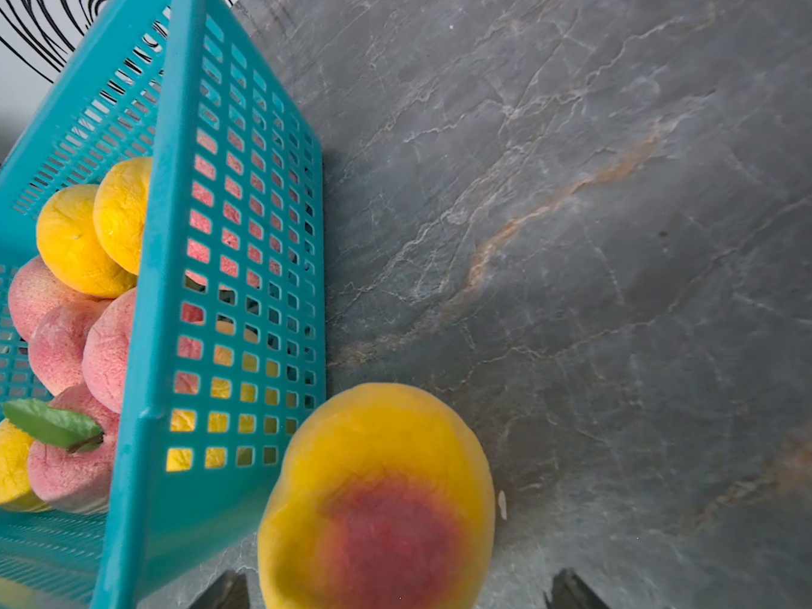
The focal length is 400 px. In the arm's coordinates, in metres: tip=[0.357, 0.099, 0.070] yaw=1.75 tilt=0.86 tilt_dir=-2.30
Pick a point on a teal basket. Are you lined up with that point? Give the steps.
Teal basket: at (20, 570)
Spot straight below the gripper: (416, 542)
Offset right in the image ≈ -0.213 m
Offset up in the image ≈ -0.045 m
Image right, in the arm's axes = (cos(yaw), sin(yaw)) = (cos(1.75), sin(1.75)) = (-0.178, 0.984)
Image up, in the arm's axes = (-sin(yaw), cos(yaw)) = (-0.984, -0.178)
Move = offset right × image right + offset up × image up = -0.213 × (-0.178, 0.984) + (-0.045) × (-0.984, -0.178) = (0.082, -0.202) m
Goal = tip + move = (0.357, 0.099) + (0.082, -0.202) = (0.439, -0.103) m
Length of the move = √(0.082² + (-0.202)²) = 0.218 m
Lined up (within 0.02 m)? 0.218 ≥ 0.02, so no
